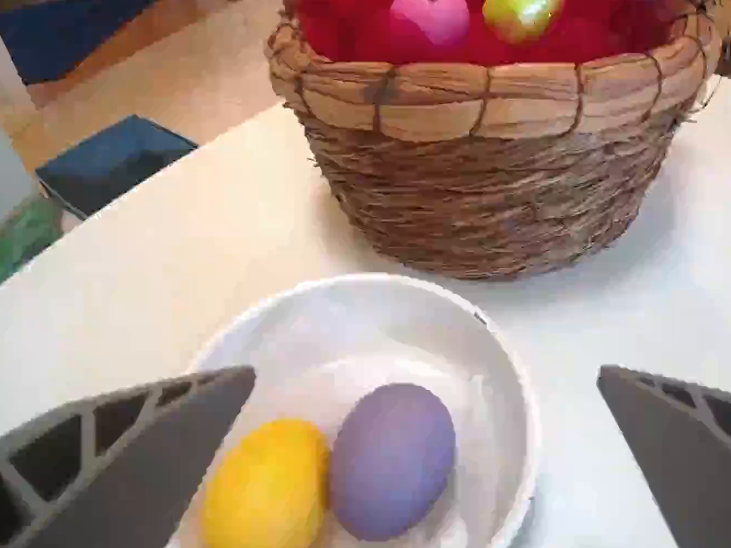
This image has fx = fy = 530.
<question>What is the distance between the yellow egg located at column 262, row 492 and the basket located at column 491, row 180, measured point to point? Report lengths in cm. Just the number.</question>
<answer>15.2</answer>
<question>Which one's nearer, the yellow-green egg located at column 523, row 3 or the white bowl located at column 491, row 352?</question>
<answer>white bowl</answer>
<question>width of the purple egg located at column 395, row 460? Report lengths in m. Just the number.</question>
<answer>0.041</answer>
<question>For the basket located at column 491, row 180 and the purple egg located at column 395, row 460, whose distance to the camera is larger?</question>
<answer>basket</answer>
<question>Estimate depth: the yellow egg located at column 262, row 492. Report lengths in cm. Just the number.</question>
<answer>16.5</answer>
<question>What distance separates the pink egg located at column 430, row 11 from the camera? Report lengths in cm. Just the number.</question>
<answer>24.5</answer>
